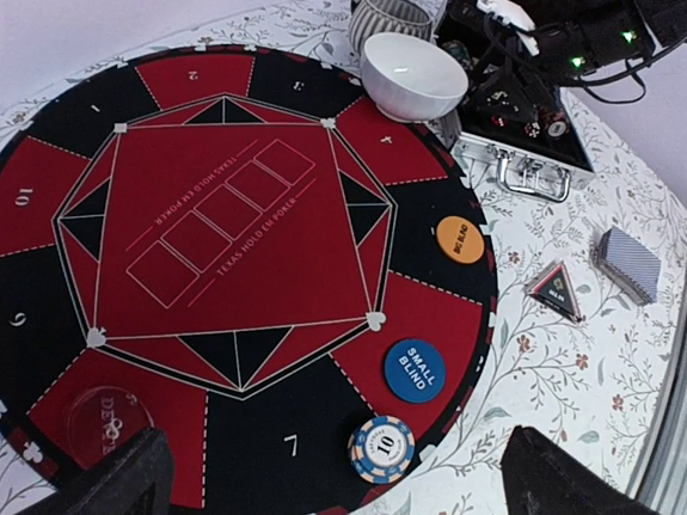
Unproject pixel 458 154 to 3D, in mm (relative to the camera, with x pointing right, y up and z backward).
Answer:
(126, 112, -427)

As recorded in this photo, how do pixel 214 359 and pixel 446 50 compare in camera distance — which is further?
pixel 446 50

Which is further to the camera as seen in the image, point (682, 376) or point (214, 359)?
point (682, 376)

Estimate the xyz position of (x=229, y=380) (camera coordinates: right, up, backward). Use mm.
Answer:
(-75, -82, -255)

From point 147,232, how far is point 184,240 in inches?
1.23

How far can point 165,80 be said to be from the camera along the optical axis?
0.375m

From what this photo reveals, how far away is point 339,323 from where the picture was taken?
29.5cm

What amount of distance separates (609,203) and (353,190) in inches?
14.65

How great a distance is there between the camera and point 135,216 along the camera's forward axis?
293mm

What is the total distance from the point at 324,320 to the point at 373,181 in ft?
0.480

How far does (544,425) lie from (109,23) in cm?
58.1

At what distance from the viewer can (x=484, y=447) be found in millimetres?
274

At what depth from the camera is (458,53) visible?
467mm

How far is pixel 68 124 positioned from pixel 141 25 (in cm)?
15.6

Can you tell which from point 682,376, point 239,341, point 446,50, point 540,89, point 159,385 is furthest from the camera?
point 446,50

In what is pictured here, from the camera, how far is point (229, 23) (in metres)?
0.456

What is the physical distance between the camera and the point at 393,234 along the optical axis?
0.347 meters

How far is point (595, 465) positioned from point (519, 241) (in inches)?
9.07

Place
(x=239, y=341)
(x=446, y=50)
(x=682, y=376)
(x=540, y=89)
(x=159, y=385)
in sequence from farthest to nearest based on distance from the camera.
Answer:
(x=446, y=50)
(x=682, y=376)
(x=540, y=89)
(x=239, y=341)
(x=159, y=385)

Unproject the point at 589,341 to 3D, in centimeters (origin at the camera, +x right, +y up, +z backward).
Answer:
(24.3, -8.3, -34.8)

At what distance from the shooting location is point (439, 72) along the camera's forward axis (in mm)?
413

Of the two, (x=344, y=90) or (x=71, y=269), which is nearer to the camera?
(x=71, y=269)

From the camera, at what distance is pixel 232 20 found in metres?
0.461
